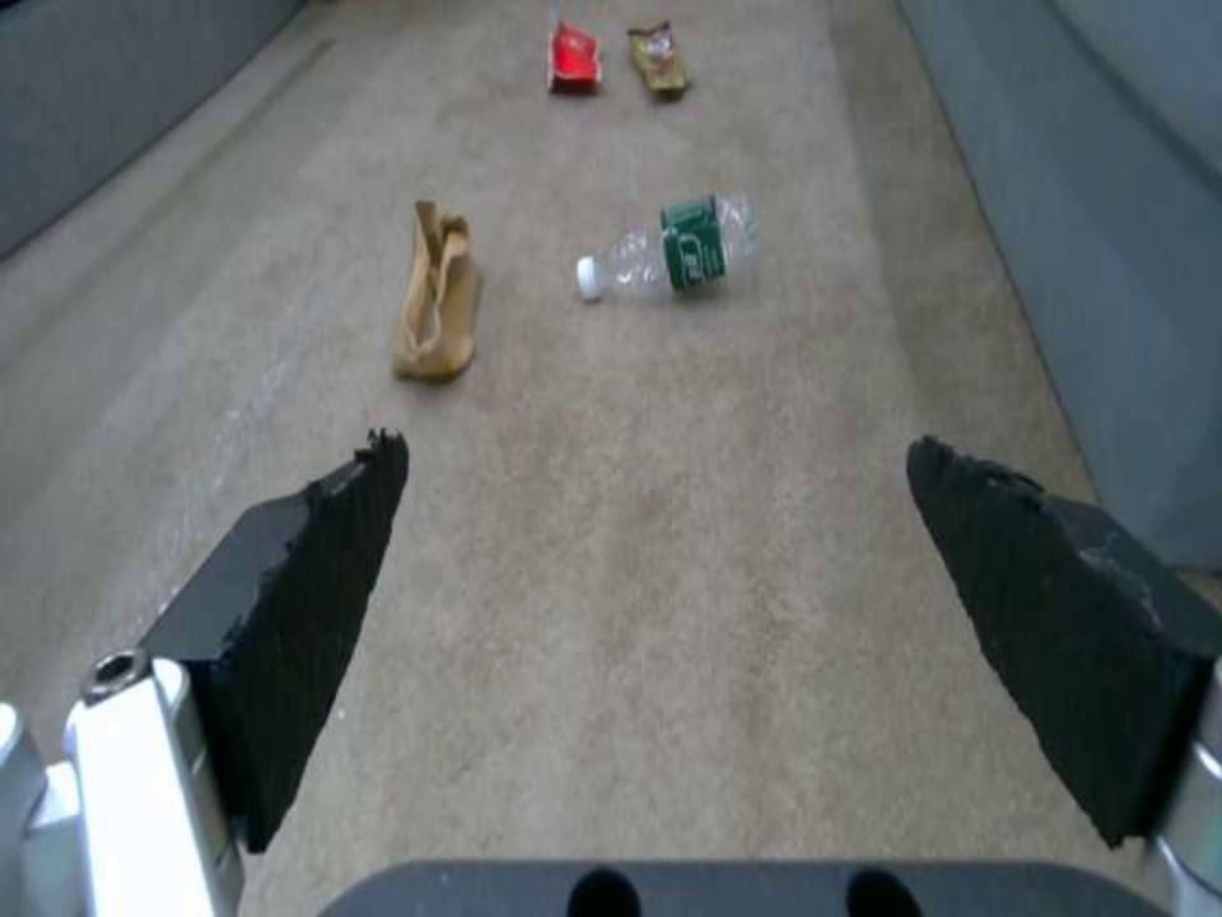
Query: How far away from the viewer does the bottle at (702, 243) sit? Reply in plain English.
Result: The bottle at (702, 243) sits 58.6 centimetres from the camera.
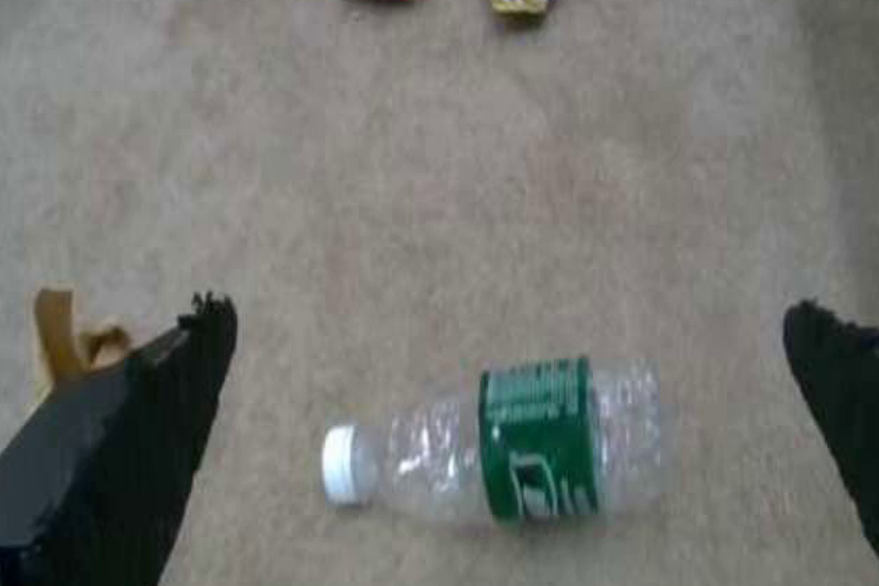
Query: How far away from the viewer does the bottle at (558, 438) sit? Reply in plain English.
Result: The bottle at (558, 438) sits 31.6 centimetres from the camera.
